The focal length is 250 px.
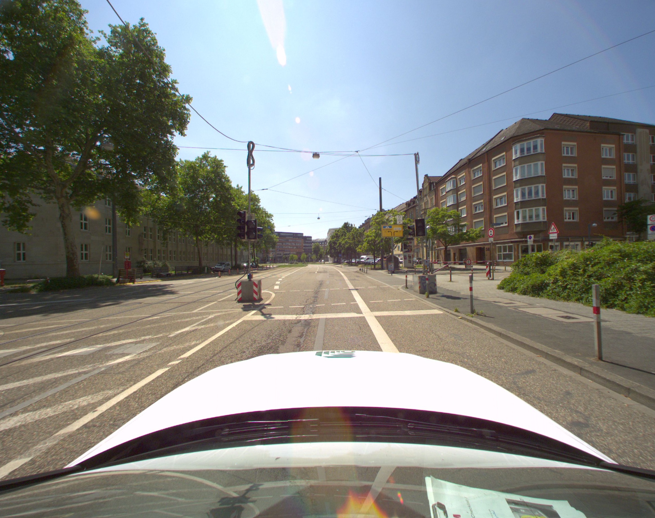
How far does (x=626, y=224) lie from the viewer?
104 ft

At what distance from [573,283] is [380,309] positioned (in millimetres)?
6011

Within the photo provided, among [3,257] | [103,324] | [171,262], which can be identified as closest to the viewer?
[103,324]

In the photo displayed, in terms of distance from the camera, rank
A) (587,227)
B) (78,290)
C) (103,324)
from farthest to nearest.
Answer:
(587,227), (78,290), (103,324)

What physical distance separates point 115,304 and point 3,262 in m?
29.5

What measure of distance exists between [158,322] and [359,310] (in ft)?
17.8

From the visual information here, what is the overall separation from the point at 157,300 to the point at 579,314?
14129 mm

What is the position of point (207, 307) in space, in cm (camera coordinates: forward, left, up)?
(848, 430, -170)

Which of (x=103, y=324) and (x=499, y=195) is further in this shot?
(x=499, y=195)

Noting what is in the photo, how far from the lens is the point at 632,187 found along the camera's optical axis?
3332cm

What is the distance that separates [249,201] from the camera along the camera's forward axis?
9.62m

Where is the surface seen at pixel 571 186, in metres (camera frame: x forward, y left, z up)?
(30.18, -29.46, 8.61)

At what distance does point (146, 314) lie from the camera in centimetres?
758

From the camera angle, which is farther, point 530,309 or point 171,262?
point 171,262

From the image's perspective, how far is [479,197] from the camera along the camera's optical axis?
37280 millimetres

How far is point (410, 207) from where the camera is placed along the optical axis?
65.9 m

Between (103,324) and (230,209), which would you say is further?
(230,209)

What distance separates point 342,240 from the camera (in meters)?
58.1

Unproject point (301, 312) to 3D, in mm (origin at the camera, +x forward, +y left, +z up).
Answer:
(7299, 915, -1617)

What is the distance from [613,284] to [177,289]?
748 inches

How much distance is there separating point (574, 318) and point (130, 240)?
46.0m

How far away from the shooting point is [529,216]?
29.7m

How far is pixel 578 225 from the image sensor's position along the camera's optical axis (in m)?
30.3
